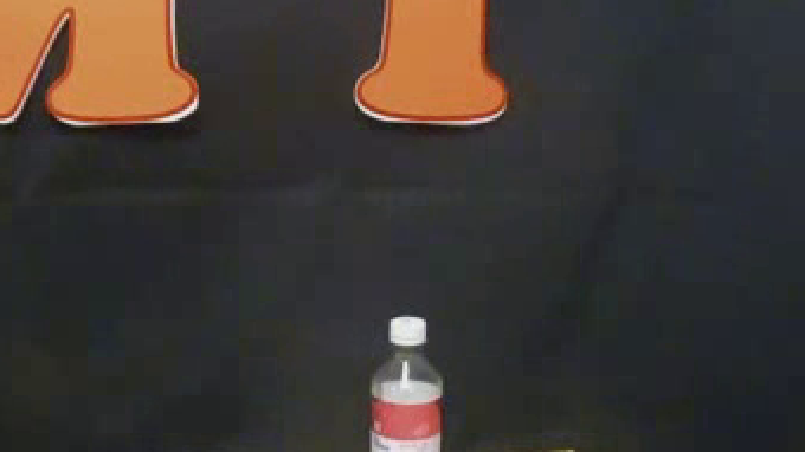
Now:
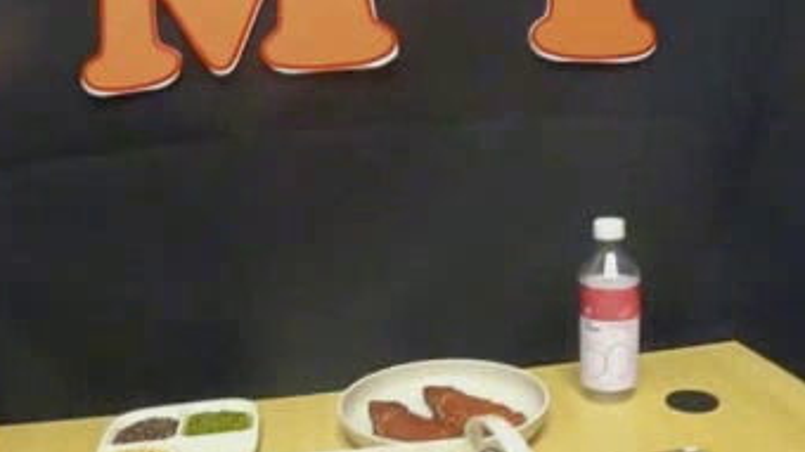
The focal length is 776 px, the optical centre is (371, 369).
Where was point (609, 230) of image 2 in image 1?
[408, 333]
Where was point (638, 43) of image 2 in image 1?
[483, 103]
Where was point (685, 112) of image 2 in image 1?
[532, 185]
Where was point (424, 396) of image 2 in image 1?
out of view
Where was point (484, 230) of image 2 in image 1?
[279, 312]
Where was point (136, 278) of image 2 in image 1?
out of view
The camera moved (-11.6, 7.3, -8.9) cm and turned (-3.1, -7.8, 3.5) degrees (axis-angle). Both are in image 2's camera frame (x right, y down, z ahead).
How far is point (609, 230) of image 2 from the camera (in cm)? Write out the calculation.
Match in image 1: (408, 333)
Lens distortion: too large to triangulate
Estimated depth: about 67.5 cm
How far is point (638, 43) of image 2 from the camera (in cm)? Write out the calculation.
Match in image 1: (483, 103)
Lens distortion: too large to triangulate
Estimated depth: about 76.6 cm
